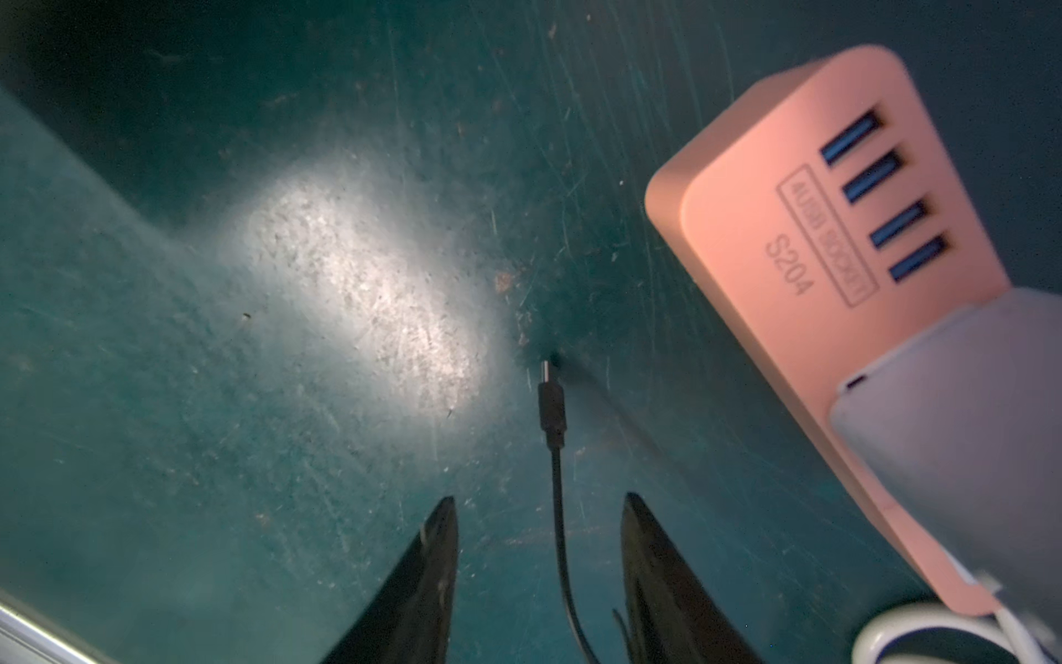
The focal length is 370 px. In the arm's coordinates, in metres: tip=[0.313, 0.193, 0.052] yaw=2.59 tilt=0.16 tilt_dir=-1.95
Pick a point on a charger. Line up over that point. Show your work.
Charger: at (809, 208)
Spot straight below the gripper: (537, 420)
Error right in the image ≈ 0.060 m
Error up in the image ≈ 0.074 m
Image right, in the arm's axes = (cos(yaw), sin(yaw)) = (cos(2.59), sin(2.59)) = (-0.852, 0.524)
Image up, in the arm's axes = (-sin(yaw), cos(yaw)) = (-0.524, -0.852)
Move = error right * image right + error up * image up = 0.060 * (-0.852, 0.524) + 0.074 * (-0.524, -0.852) = (-0.090, -0.032) m
Target = tip + move = (0.313, 0.193) + (-0.090, -0.032) = (0.223, 0.161) m
Length of the move = sqrt((-0.090)^2 + (-0.032)^2) = 0.096 m
Lined up already (within 0.02 m)? 0.096 >= 0.02, so no
